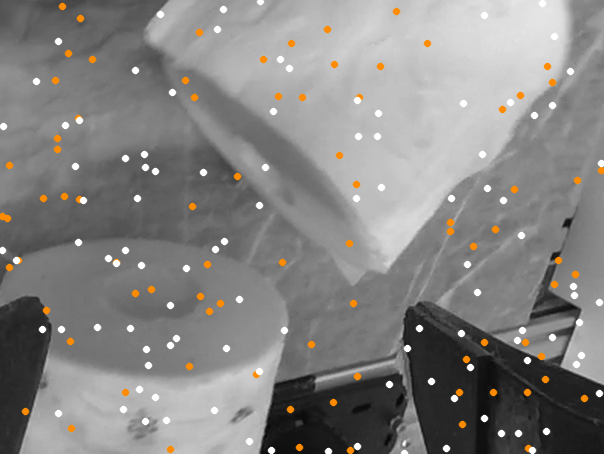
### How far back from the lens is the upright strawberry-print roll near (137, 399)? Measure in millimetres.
179

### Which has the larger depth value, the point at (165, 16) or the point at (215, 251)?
point at (215, 251)

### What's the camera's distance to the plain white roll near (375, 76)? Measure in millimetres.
178

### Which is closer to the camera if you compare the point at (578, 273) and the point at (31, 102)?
point at (31, 102)

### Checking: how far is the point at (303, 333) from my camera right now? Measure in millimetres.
357

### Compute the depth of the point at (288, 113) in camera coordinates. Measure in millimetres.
175

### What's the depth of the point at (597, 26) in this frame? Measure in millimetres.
400

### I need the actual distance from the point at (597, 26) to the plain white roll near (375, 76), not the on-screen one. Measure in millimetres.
288

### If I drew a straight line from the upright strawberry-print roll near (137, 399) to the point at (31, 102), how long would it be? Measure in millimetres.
121

